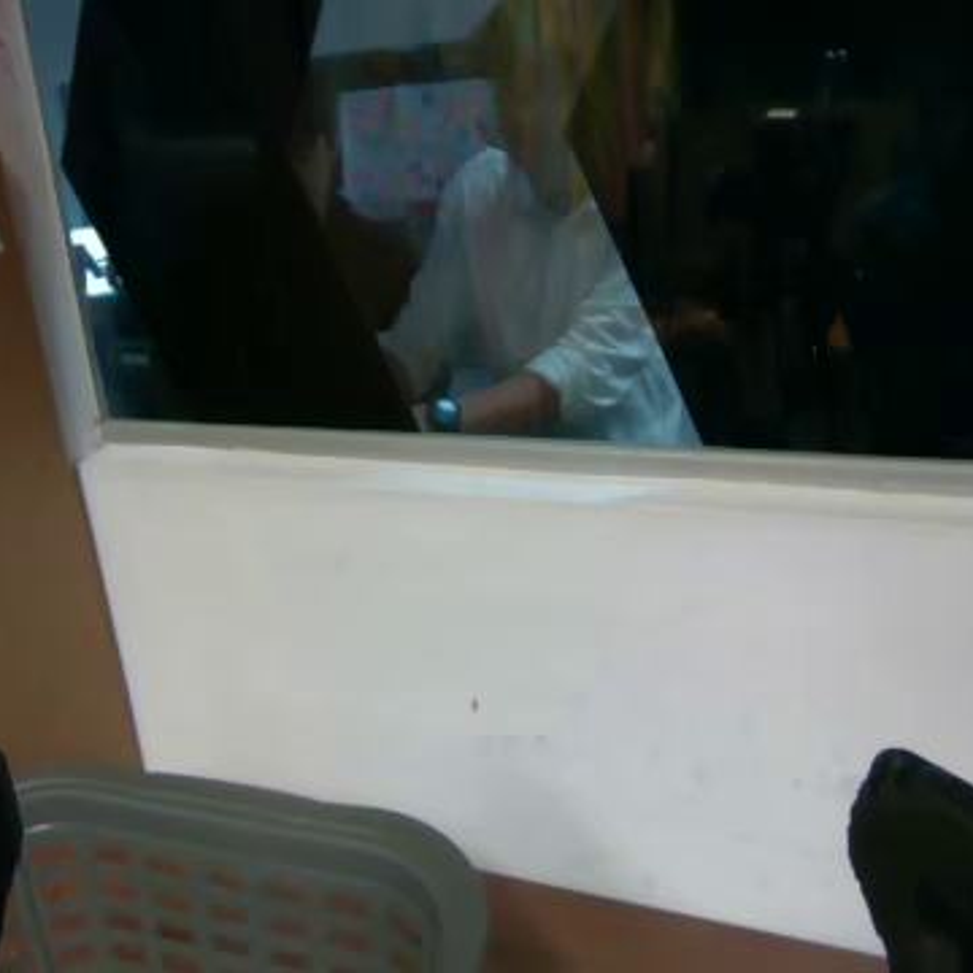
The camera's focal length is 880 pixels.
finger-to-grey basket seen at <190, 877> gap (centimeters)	42.1
